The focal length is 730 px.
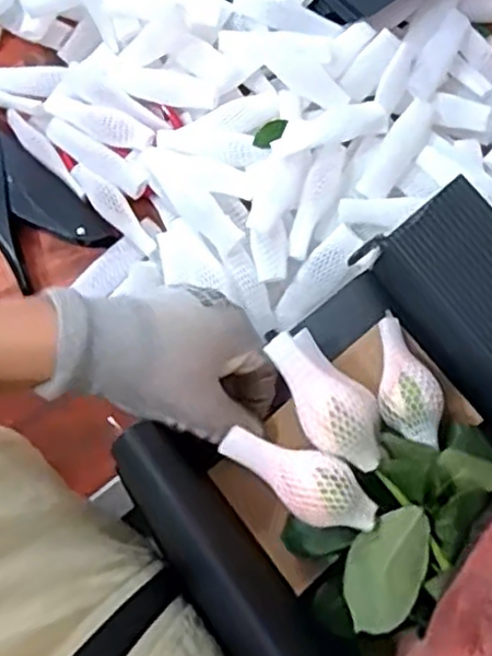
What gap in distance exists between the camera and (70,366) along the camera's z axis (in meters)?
0.36

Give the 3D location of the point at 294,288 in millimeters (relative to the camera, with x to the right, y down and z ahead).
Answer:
(35, -30, 520)

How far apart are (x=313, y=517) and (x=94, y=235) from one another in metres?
0.28

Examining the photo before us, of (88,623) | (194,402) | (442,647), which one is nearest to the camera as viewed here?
(88,623)

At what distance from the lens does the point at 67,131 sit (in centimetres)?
55.5

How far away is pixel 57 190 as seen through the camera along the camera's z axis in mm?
549

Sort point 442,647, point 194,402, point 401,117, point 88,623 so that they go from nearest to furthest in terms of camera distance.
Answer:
1. point 88,623
2. point 442,647
3. point 194,402
4. point 401,117

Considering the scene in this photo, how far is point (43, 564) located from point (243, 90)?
13.81 inches

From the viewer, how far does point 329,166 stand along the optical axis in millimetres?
510

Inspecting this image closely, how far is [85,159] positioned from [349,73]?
0.691ft

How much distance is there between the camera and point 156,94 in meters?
0.55

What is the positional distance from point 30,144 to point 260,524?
329 millimetres

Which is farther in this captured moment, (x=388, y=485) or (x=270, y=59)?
(x=270, y=59)

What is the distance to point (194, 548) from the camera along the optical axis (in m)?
0.37

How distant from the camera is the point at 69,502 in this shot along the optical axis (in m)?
0.41

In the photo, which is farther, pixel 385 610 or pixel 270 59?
pixel 270 59

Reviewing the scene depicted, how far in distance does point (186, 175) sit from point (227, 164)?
0.104 feet

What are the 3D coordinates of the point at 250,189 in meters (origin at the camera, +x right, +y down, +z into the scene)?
(0.004, -0.101, 0.518)

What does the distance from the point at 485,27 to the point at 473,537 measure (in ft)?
1.35

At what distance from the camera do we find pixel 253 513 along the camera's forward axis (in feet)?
1.41

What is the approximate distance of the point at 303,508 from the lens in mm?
374

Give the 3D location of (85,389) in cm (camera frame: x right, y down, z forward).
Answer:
(-7.7, 2.7, 37.2)

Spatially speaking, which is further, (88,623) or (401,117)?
(401,117)
